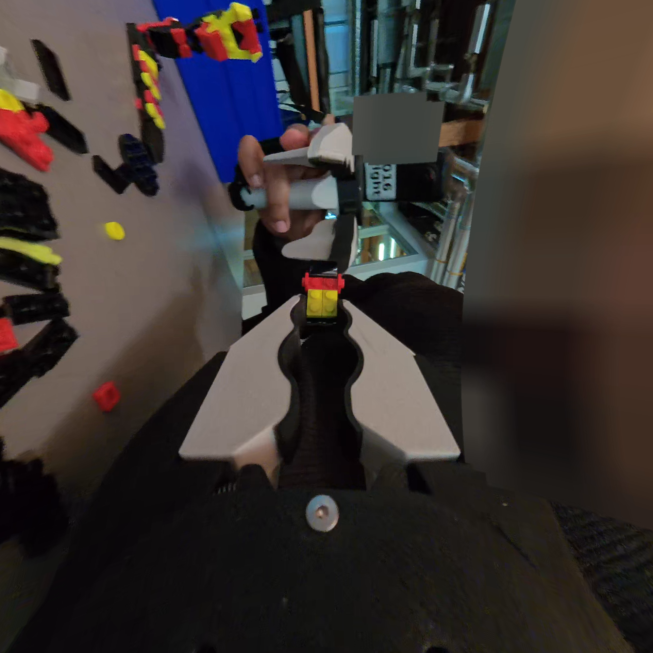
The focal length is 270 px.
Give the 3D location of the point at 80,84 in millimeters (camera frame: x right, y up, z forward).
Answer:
(-112, 110, 125)

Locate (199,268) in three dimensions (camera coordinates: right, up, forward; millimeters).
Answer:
(-109, 50, 234)

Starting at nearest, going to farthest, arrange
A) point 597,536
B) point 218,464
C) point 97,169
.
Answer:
point 218,464 → point 97,169 → point 597,536

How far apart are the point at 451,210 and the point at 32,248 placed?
3.202 meters

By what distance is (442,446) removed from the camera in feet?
0.217

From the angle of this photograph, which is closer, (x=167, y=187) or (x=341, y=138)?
(x=341, y=138)

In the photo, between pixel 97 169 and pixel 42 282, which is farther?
pixel 97 169

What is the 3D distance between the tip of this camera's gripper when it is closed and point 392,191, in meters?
0.179

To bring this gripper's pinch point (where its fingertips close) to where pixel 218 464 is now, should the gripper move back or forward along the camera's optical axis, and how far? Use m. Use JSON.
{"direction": "back", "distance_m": 0.091}

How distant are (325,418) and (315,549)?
213 mm

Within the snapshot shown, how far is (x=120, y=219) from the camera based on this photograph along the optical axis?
0.442 ft

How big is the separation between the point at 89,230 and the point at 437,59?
5.061 meters

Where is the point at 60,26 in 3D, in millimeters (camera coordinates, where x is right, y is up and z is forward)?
(-116, 130, 119)

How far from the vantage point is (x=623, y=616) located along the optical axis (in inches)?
5.84

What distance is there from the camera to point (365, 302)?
15.03 inches

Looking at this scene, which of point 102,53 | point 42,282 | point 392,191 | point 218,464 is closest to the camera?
point 218,464

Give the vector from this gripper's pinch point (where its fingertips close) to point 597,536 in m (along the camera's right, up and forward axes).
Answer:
(0.169, -0.145, 0.019)

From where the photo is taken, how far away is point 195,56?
0.292 meters

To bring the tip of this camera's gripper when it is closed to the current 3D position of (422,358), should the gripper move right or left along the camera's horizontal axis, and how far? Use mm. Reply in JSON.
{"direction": "right", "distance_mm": 33}

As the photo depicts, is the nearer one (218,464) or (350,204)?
(218,464)

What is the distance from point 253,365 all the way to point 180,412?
2.4 centimetres

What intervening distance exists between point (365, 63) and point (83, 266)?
6745 millimetres

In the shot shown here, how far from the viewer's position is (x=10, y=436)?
0.224 feet

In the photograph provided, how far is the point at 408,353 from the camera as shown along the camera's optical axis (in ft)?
0.312

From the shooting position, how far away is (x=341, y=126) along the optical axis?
163 millimetres

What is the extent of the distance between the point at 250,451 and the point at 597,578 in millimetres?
232

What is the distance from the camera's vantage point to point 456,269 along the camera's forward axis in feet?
9.444
